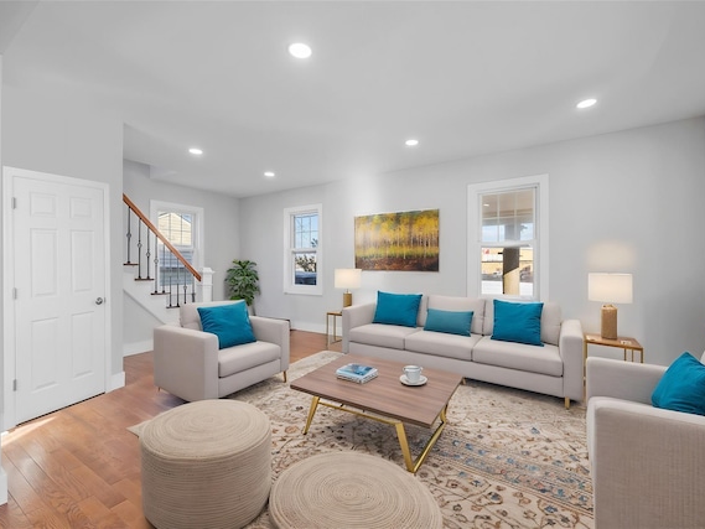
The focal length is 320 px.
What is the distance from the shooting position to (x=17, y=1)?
1.55 m

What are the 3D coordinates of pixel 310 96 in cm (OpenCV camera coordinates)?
(-35, -142, 273)

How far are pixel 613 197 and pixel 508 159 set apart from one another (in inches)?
47.5

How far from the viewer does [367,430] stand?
2.43 meters

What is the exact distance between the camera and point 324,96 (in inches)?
108

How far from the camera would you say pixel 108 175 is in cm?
321

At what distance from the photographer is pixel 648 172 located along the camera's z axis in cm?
325

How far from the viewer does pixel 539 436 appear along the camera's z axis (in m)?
2.30

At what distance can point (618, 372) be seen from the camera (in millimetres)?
1988

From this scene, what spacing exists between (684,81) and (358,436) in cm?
368

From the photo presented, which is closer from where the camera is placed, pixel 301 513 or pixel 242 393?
pixel 301 513

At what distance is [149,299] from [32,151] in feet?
7.31

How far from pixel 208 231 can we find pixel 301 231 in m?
1.73

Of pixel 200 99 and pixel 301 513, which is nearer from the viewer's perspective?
pixel 301 513

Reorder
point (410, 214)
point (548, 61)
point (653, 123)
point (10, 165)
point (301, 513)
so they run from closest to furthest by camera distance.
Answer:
point (301, 513), point (548, 61), point (10, 165), point (653, 123), point (410, 214)

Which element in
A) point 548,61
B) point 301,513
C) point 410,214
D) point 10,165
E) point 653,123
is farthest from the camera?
point 410,214

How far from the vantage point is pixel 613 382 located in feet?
6.54

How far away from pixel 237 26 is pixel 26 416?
3345 millimetres

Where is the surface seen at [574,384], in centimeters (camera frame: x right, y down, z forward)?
(190, 103, 270)

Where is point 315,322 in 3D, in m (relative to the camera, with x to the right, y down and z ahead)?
(-0.66, 1.05, 5.83)

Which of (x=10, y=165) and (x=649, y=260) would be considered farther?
(x=649, y=260)

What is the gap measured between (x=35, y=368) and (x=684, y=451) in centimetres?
421

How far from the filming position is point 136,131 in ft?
11.6
